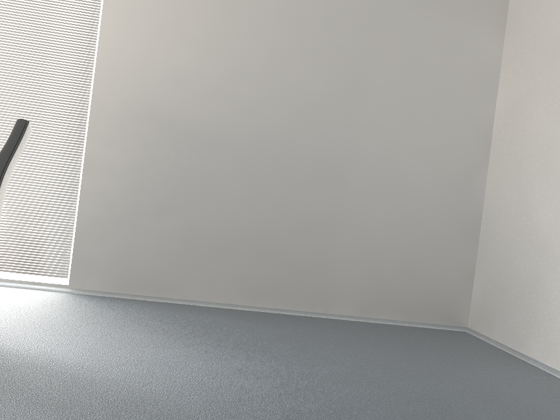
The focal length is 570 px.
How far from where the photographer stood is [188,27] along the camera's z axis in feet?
13.9

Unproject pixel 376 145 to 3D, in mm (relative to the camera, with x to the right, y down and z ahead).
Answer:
(753, -499, 4456)

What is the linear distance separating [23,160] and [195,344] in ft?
6.70

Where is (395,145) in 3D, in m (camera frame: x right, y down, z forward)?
(0.90, -0.50, 4.48)

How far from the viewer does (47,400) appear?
2.06 metres

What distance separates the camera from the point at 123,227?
4.19 m

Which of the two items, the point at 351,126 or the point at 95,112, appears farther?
the point at 351,126

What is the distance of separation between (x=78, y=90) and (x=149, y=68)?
54 cm

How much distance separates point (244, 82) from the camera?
4293mm

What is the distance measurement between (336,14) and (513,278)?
2348mm

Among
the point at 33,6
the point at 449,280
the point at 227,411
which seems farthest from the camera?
the point at 449,280

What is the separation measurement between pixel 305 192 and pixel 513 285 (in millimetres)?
1631

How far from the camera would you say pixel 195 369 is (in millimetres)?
2661

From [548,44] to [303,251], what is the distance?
227 centimetres

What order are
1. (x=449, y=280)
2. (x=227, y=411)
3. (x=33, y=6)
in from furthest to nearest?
(x=449, y=280)
(x=33, y=6)
(x=227, y=411)

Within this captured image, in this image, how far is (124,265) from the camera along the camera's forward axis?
419 centimetres

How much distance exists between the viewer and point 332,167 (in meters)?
4.41

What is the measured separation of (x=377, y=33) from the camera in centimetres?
444

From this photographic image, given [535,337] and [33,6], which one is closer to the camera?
[535,337]

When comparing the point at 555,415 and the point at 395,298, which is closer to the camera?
the point at 555,415

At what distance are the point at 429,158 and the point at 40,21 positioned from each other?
122 inches

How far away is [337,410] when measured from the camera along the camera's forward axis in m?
2.35

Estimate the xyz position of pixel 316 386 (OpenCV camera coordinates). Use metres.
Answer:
(0.17, 0.81, 2.64)
